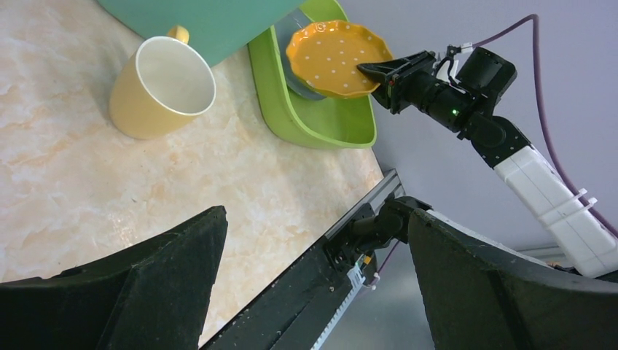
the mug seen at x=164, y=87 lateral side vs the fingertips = left
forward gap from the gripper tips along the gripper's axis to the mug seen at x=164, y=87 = 22.3 centimeters
